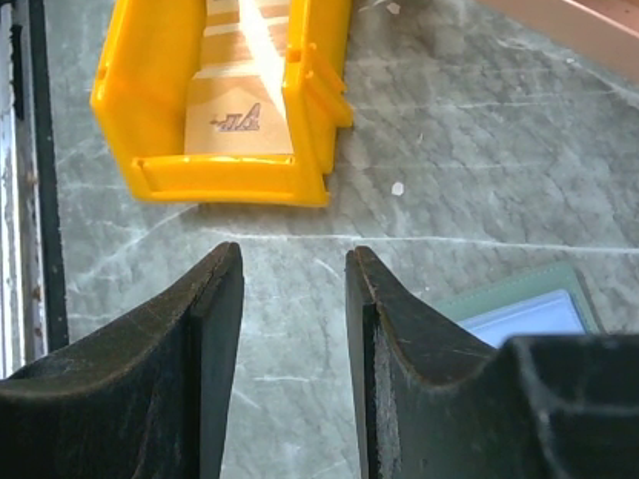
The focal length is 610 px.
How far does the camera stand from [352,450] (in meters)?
0.30

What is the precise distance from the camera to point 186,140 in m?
0.36

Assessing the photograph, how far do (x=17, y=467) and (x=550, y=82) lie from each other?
308 millimetres

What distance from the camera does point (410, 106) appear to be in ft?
1.08

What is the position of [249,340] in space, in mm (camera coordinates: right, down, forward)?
(-38, 54, 334)

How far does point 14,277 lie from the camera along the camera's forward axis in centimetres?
40.6

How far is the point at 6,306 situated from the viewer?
0.40 m

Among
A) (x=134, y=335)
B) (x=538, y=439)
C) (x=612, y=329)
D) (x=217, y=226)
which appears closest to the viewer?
(x=538, y=439)

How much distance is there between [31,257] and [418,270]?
26.4 centimetres

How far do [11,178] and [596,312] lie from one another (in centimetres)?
38.6

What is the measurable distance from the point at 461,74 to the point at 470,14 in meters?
0.04

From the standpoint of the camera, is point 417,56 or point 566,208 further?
point 417,56

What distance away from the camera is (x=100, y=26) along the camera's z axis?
17.04 inches

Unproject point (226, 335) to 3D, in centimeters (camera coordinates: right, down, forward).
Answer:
(-2.2, 2.2, 14.3)

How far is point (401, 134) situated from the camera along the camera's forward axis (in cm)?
32.8

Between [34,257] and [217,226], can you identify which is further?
[34,257]

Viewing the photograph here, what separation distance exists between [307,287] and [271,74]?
0.409 ft

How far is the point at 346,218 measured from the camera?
0.33m

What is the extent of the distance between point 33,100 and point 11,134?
0.03 metres

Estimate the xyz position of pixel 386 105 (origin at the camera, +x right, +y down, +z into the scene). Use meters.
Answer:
(0.038, -0.076, 0.335)

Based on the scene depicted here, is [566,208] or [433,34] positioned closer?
[566,208]

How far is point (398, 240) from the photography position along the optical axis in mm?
316

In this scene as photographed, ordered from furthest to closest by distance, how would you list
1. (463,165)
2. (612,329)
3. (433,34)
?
(433,34)
(463,165)
(612,329)
